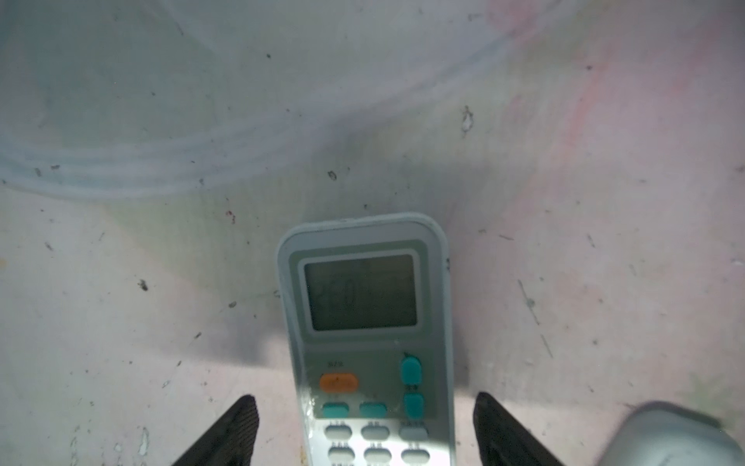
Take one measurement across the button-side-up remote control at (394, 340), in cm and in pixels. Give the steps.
Actual size ≈ 5.5 cm
Edges: (289, 345), (452, 338)
Size in pixels = √((452 − 289)² + (345 − 338)²) = 163 px
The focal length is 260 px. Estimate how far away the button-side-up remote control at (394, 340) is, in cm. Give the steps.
Depth = focal length × actual size / size in pixels = 260 × 5.5 / 163 = 8.8 cm
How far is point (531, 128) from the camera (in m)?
0.084
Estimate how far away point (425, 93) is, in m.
0.086
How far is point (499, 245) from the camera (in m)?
0.092
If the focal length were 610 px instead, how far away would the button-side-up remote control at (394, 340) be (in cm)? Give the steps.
Depth = focal length × actual size / size in pixels = 610 × 5.5 / 163 = 20.6 cm
